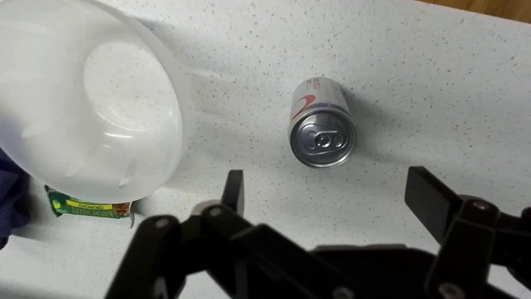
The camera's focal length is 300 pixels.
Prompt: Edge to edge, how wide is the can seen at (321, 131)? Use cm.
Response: 5.0 centimetres

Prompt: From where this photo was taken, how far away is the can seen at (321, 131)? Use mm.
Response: 238 millimetres.

